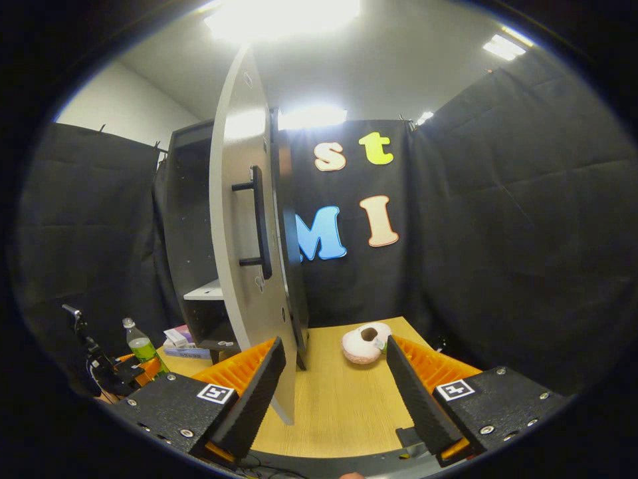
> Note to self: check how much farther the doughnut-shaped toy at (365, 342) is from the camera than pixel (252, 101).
approx. 313 mm
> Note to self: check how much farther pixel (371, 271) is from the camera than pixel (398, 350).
approx. 871 mm
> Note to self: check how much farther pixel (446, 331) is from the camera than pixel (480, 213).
approx. 136 mm
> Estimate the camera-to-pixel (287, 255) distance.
approx. 527 mm
